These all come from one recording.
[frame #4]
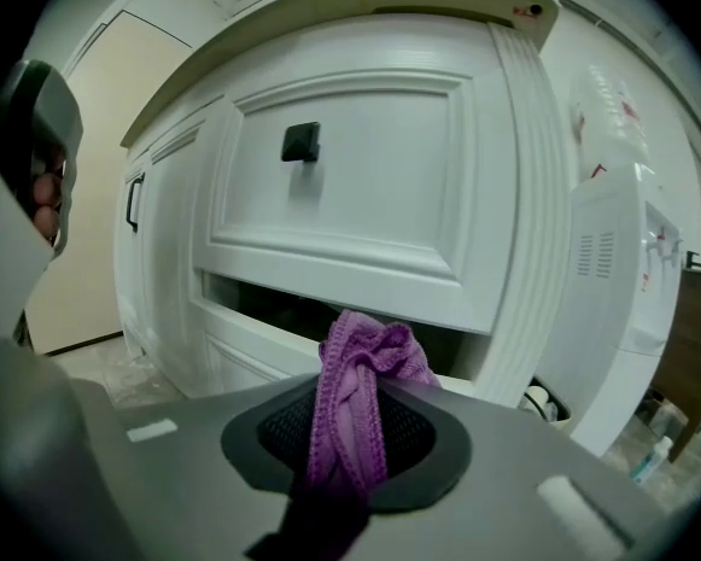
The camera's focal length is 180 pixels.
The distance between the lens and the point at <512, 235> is 9.3 cm.
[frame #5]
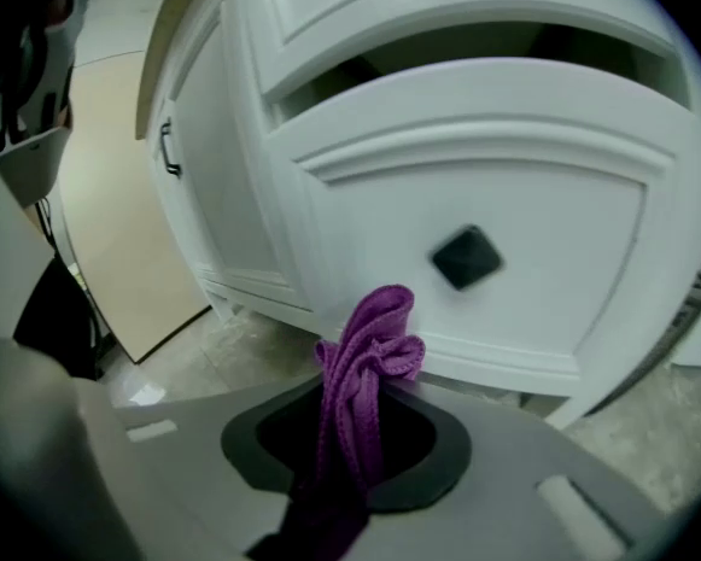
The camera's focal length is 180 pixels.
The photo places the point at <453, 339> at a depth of 13.8 cm.
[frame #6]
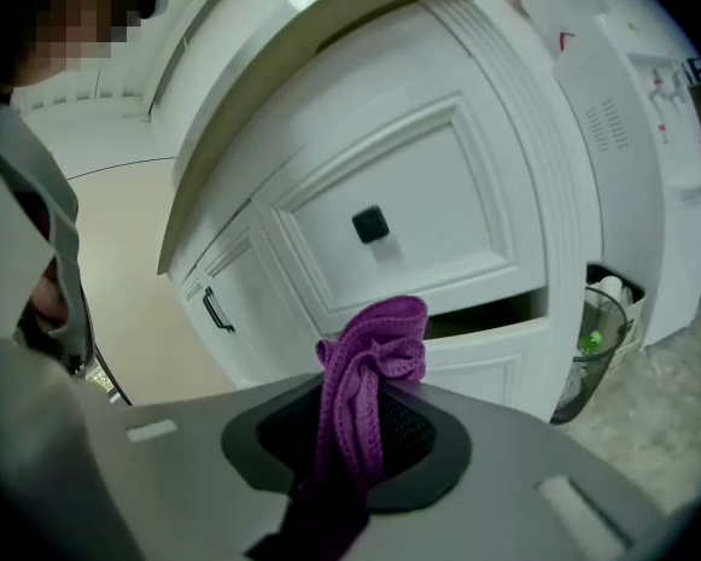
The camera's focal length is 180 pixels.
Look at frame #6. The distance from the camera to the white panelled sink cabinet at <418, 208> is 16.1 cm.
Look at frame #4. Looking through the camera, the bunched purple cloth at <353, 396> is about 8.3 cm away.
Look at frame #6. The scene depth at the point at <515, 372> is 16.4 cm.
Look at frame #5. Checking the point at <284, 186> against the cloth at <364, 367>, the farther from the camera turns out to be the point at <284, 186>.
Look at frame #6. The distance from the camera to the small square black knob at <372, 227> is 16.9 cm.
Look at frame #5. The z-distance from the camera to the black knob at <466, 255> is 9.0 cm.
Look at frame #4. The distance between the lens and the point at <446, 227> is 10.8 cm.
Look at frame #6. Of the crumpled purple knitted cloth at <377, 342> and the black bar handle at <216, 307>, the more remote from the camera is the black bar handle.
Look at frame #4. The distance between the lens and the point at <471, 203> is 10.0 cm.
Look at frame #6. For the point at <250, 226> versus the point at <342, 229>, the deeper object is the point at <250, 226>.
